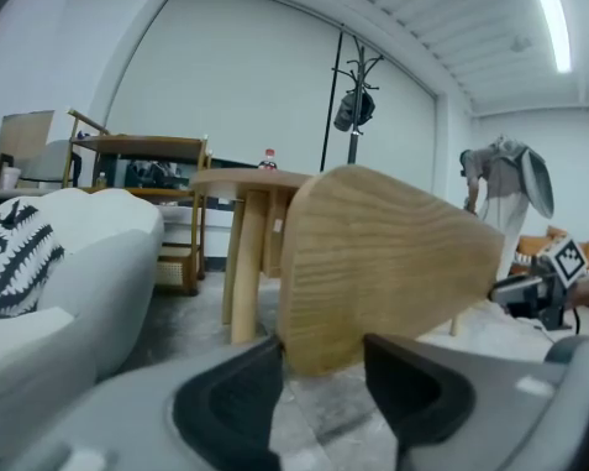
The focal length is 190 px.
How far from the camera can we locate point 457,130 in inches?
74.66

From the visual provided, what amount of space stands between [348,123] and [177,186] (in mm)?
1317

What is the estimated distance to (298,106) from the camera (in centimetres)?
135.4

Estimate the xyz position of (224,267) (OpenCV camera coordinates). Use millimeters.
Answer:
(-459, 205, 1177)

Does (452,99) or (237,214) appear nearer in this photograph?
(237,214)

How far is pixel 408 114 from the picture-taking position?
5.779 ft

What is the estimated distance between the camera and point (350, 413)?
30.1 cm

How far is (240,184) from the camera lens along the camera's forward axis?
22.3 cm

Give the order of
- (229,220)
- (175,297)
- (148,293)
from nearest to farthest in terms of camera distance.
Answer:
(148,293), (175,297), (229,220)

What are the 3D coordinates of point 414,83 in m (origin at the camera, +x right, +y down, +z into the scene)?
(1.502, -2.044, 1.752)

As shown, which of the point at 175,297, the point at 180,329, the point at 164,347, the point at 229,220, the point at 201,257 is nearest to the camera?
the point at 164,347

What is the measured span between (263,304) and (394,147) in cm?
198.6

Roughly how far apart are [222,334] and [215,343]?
2.06 inches

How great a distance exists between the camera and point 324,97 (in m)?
1.41

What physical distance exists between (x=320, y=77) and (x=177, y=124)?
4.048 feet

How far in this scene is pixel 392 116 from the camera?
167.9cm

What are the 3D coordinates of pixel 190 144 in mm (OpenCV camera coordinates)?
(-428, -370, 683)

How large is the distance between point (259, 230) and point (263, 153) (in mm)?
1244

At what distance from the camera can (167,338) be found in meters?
0.49

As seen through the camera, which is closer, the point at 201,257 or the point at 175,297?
the point at 175,297

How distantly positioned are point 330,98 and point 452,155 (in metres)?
1.86

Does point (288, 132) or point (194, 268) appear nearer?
point (194, 268)

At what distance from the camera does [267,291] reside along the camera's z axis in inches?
37.33
